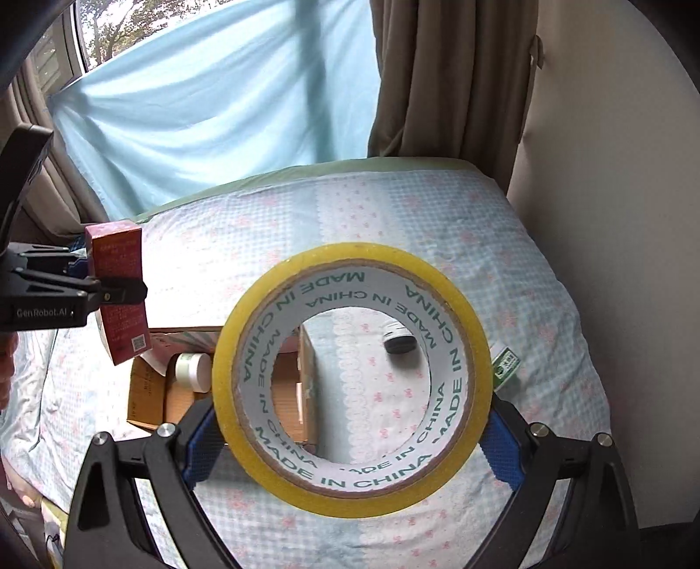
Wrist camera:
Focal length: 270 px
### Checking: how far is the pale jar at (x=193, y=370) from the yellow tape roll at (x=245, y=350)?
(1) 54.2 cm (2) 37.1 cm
2

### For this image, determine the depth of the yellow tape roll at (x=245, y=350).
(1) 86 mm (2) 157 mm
1

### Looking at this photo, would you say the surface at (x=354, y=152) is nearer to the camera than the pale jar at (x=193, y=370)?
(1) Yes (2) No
2

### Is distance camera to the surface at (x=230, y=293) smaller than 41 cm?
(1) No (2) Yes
1

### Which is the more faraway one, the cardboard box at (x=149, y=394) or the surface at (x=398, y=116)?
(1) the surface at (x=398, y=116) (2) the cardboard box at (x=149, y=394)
1

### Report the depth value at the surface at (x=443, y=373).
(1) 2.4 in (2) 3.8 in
2

